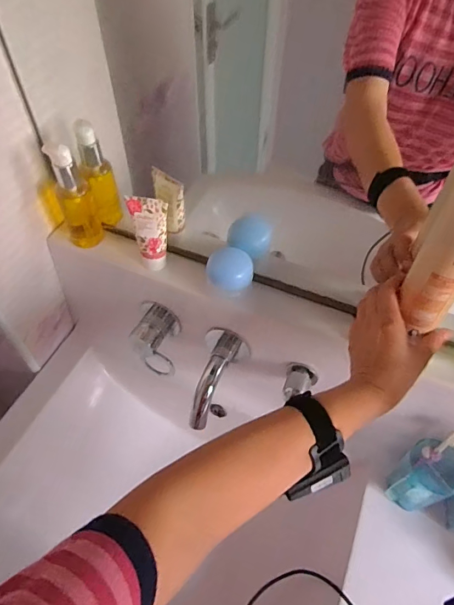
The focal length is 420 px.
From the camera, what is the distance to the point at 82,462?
2.104ft

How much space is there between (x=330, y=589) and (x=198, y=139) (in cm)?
118.5

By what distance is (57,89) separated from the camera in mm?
544

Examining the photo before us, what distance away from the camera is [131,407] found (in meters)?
0.678

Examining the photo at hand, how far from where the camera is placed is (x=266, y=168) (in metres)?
2.151

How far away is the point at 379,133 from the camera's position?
60.6 cm

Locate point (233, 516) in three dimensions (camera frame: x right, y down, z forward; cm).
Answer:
(0.5, 16.4, 31.8)

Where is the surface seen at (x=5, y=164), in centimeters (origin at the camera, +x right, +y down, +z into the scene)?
(-26.1, -16.2, 50.7)

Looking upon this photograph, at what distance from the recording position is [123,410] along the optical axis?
26.49 inches

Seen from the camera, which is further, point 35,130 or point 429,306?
point 35,130

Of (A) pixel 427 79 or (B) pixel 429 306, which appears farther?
(A) pixel 427 79

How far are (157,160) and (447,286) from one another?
981mm

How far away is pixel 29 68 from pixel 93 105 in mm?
126

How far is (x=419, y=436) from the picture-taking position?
0.565m

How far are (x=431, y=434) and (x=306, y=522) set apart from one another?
21.4cm

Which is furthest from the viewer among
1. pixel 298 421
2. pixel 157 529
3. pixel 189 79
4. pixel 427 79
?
pixel 189 79

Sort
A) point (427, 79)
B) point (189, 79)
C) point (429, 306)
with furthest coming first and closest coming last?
1. point (189, 79)
2. point (427, 79)
3. point (429, 306)

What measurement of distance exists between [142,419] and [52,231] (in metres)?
0.320

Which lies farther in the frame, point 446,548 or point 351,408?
point 446,548

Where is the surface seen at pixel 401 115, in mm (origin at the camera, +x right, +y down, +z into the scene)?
(316, -339, 769)

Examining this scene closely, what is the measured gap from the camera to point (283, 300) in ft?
1.877

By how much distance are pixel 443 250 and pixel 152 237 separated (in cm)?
33.3

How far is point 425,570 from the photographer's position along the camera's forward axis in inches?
22.10
